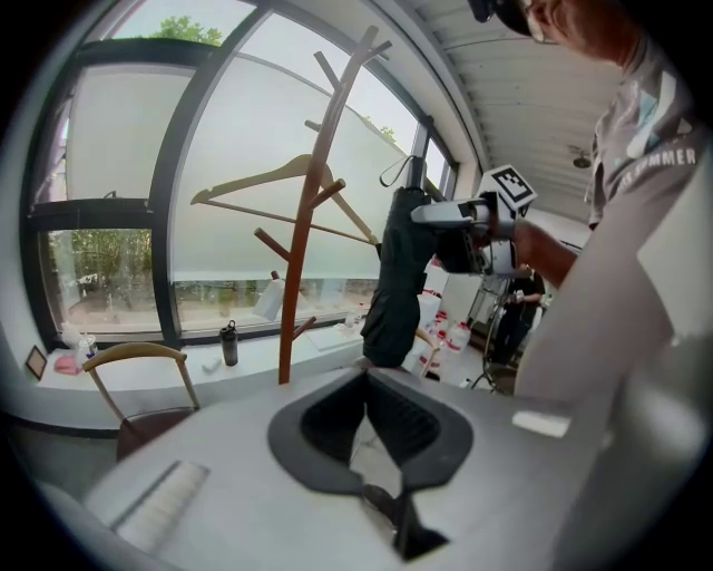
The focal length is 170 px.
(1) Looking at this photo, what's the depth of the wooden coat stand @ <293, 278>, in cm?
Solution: 34.9 cm
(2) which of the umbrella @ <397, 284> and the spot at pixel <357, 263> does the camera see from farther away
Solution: The spot at pixel <357, 263>
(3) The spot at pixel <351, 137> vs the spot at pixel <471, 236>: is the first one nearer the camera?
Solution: No
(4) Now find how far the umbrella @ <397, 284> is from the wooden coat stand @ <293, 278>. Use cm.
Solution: 23.8 cm
